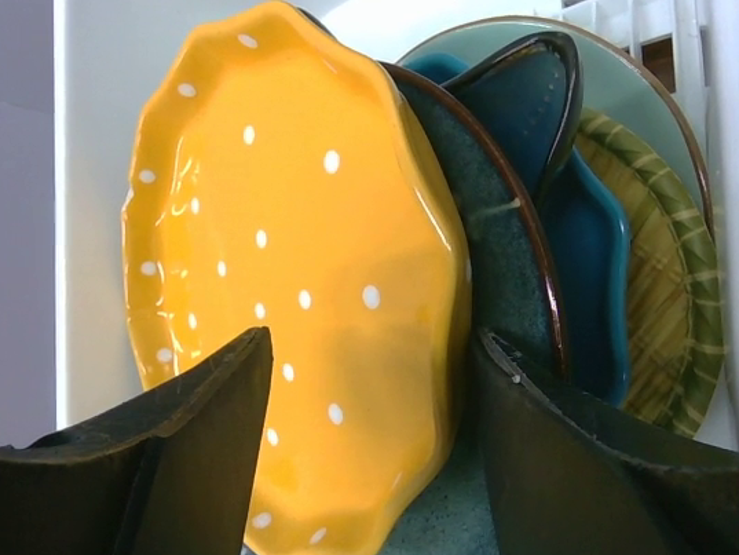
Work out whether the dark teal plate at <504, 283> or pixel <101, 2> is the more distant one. Pixel <101, 2>
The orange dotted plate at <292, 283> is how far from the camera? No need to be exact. Roughly 18 centimetres
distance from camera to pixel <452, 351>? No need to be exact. Roughly 14 centimetres
